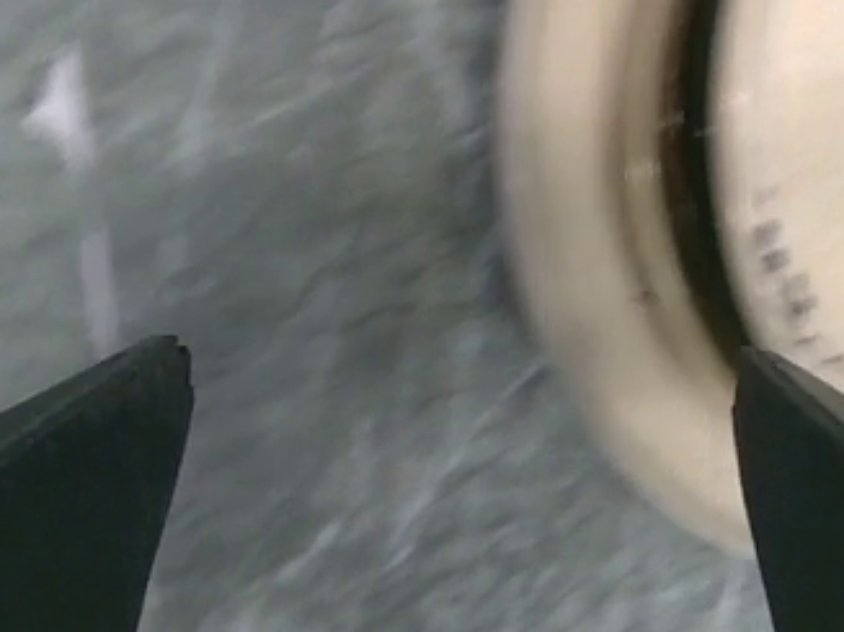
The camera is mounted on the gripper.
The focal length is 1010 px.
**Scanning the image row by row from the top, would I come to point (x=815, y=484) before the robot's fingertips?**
No.

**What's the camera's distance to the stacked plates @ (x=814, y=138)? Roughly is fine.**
Estimated at 217 millimetres.

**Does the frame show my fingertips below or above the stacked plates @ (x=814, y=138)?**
The fingertips appear below the stacked plates @ (x=814, y=138) in the frame.

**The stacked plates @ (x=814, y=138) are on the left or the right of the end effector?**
Right, as far as I can tell.

